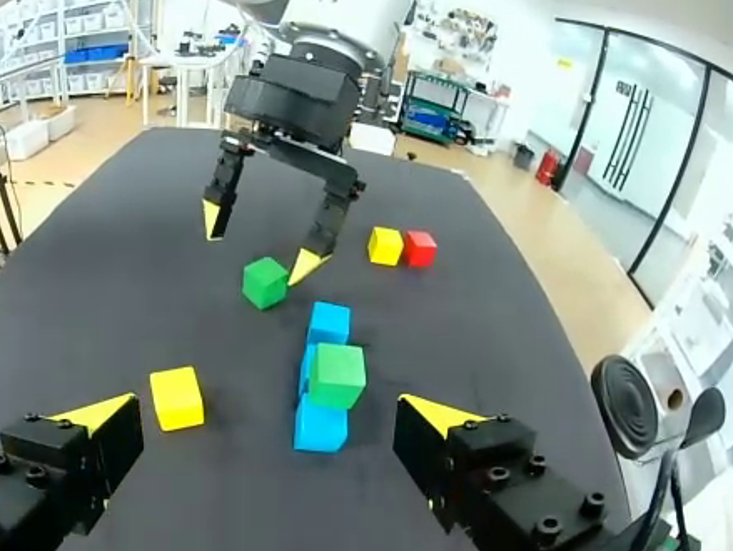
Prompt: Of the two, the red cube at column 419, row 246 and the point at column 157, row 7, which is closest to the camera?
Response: The red cube at column 419, row 246

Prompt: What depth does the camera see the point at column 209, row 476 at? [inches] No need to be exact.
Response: 7 inches

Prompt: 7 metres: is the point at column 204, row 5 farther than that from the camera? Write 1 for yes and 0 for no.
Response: 0

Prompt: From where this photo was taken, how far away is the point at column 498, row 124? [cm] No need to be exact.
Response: 425 centimetres

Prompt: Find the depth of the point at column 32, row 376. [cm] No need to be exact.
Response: 17 centimetres

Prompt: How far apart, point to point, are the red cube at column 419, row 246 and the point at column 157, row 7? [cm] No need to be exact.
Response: 446 centimetres

